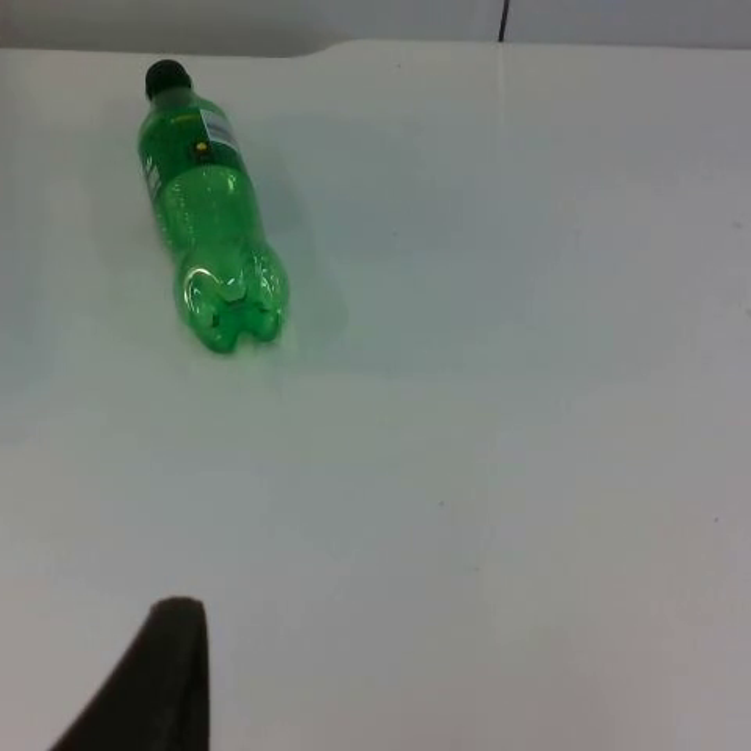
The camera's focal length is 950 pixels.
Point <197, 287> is 4.1 centimeters above the tabletop.
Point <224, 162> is 5.6 centimeters above the tabletop.
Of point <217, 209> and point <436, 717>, point <436, 717> is lower.
